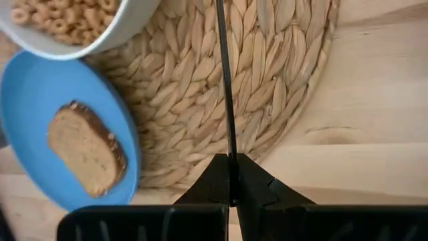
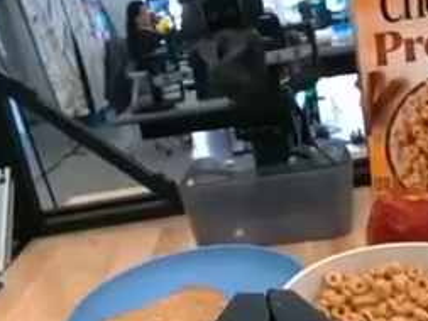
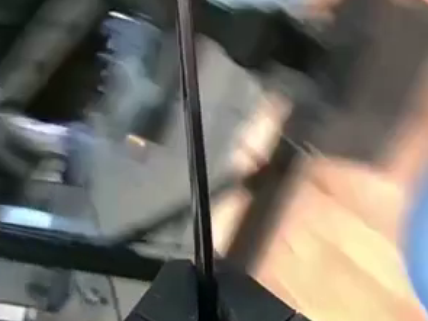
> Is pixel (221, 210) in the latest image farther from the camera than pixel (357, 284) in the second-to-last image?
yes
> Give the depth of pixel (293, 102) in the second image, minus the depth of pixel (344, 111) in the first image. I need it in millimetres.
436
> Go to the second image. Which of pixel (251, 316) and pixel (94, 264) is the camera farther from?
pixel (94, 264)
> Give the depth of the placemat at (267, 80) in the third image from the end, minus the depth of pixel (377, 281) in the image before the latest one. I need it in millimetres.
-168
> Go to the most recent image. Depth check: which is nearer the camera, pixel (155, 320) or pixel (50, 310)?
pixel (155, 320)
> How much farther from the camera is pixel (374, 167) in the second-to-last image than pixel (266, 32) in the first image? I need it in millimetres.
491
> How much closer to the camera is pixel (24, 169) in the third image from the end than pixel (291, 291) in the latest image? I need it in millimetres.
377
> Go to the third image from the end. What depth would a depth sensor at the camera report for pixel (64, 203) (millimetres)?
272
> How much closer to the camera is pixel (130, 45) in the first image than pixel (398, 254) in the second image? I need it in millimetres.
156
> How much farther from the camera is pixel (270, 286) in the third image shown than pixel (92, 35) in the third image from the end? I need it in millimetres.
530
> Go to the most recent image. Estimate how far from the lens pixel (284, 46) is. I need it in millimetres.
668
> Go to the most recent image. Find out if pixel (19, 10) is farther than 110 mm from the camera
yes
